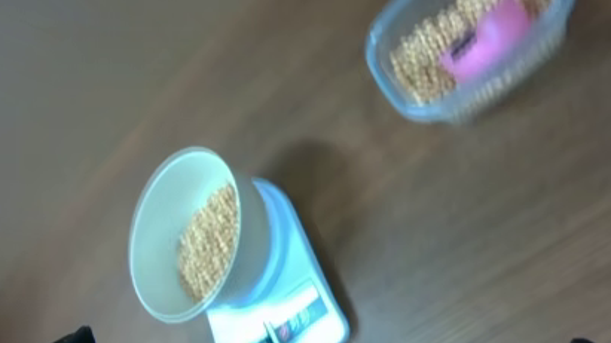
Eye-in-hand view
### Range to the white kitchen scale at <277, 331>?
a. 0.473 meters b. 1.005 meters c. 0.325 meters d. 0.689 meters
a

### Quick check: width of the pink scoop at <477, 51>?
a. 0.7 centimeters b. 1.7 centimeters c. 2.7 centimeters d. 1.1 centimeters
c

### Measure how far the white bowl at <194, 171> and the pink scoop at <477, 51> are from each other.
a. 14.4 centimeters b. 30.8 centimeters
b

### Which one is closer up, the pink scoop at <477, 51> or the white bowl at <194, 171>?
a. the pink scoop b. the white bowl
a

